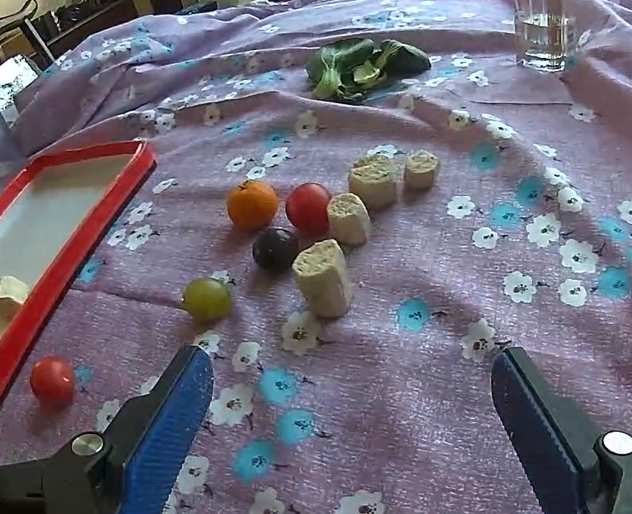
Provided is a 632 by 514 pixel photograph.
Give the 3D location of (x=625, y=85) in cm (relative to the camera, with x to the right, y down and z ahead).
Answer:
(24.7, -13.6, 28.1)

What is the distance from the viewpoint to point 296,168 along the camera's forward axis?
1.178ft

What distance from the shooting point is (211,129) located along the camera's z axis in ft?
1.475

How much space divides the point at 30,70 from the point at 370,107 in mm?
932

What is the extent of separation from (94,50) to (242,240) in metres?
0.469

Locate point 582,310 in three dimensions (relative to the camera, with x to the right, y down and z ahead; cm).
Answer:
(13.8, 3.0, 20.6)

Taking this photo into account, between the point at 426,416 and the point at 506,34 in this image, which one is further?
the point at 506,34

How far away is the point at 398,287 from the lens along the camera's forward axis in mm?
252

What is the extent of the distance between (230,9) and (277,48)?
0.820ft

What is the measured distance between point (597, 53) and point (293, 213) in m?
0.314

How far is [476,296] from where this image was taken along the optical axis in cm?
23.0

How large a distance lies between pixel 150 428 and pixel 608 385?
197 mm

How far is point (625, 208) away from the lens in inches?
9.61

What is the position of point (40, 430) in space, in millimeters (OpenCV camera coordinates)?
(-179, 113, 237)

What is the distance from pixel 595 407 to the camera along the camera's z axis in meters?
0.169

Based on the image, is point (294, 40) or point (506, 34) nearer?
point (506, 34)

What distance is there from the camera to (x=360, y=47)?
0.442 m

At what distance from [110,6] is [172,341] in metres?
1.672

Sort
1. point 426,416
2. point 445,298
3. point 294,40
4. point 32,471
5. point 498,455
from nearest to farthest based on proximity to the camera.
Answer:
point 32,471 < point 498,455 < point 426,416 < point 445,298 < point 294,40

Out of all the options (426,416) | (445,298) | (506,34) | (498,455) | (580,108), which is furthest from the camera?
(506,34)

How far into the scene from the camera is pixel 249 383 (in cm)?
23.1

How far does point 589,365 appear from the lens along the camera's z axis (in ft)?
0.610

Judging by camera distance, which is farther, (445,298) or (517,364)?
(445,298)
